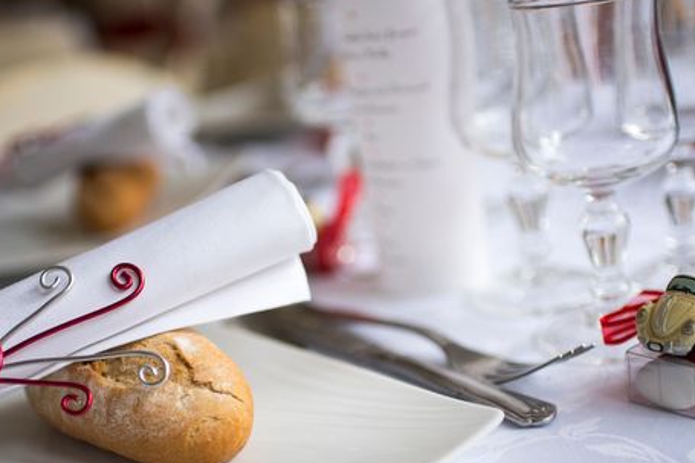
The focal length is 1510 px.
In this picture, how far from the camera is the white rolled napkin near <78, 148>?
78.9 centimetres.
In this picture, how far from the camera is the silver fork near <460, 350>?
54.0 centimetres.
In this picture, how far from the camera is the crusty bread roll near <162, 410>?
46.6 centimetres.
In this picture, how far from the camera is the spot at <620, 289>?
54.7 centimetres.
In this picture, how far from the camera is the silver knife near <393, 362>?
54.2 centimetres.
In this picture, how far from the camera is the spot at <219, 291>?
50.7 centimetres.
